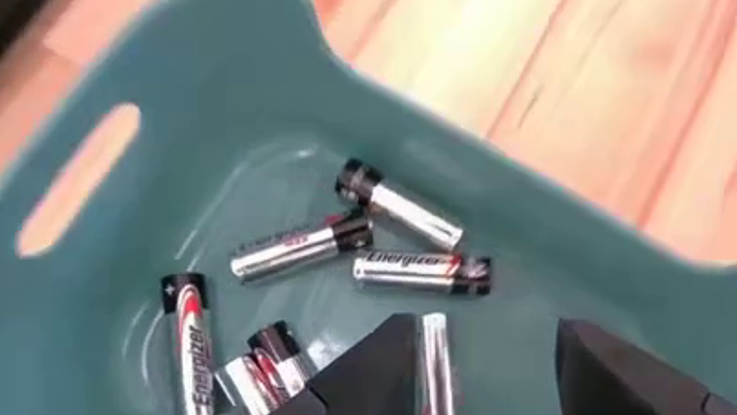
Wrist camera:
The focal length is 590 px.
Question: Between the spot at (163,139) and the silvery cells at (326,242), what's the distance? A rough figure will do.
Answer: About 2 inches

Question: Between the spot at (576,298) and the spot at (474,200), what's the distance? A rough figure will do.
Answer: About 2 inches

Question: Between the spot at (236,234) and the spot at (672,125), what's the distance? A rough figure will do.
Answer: About 7 inches

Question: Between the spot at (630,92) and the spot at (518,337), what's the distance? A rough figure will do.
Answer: About 4 inches

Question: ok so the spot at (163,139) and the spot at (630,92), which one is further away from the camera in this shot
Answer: The spot at (630,92)

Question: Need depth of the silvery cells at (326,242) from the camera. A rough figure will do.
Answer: About 8 inches

